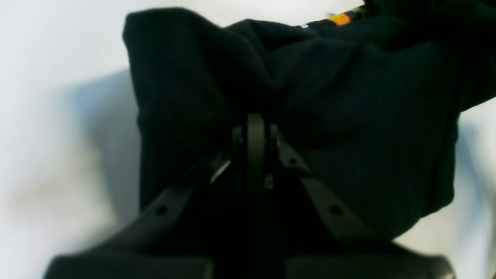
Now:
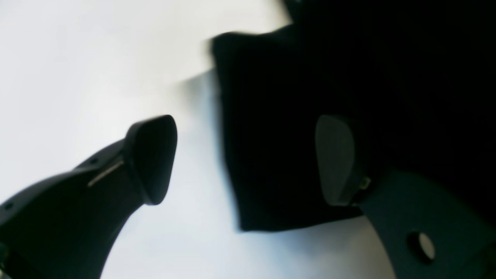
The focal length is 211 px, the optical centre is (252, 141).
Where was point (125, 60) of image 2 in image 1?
out of view
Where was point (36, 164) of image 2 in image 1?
out of view
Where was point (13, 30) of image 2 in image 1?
out of view
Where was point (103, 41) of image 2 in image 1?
out of view
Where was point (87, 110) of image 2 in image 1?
out of view
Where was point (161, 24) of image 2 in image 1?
out of view
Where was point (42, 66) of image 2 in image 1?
out of view
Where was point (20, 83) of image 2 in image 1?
out of view
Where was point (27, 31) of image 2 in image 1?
out of view
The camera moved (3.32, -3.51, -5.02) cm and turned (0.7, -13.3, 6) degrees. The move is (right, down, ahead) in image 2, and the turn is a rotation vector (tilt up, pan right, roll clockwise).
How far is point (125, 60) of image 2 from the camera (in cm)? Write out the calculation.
In image 1: out of view, so can't triangulate
Depth ≈ 17.8 cm
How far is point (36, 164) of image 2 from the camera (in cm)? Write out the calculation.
In image 1: out of view, so can't triangulate
Depth ≈ 14.9 cm
